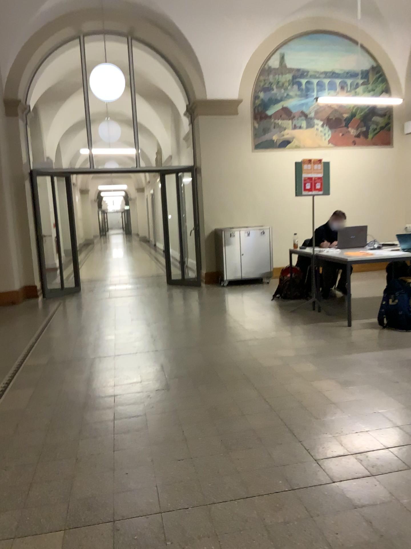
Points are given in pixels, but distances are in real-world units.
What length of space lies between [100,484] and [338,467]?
1140 mm

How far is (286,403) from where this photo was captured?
2961mm

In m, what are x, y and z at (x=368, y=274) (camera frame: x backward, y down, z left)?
(-4.78, 0.06, -1.71)

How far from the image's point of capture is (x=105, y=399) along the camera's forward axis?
126 inches

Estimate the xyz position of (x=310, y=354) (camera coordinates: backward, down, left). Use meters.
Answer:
(-3.94, 0.73, -0.91)

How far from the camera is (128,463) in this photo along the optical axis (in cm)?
235

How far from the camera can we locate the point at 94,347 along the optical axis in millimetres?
4449

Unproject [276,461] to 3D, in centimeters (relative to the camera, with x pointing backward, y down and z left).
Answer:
(-228, 96, -36)

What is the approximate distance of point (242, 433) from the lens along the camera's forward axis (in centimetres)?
259

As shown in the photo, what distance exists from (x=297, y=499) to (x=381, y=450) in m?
0.62

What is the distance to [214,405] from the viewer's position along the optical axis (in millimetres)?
2994

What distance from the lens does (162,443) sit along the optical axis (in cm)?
252

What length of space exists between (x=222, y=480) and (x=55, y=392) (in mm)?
1693

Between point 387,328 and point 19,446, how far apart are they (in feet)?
11.4

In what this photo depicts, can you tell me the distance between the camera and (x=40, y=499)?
2086 millimetres

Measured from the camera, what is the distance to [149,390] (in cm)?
331

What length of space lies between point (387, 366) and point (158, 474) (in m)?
2.09
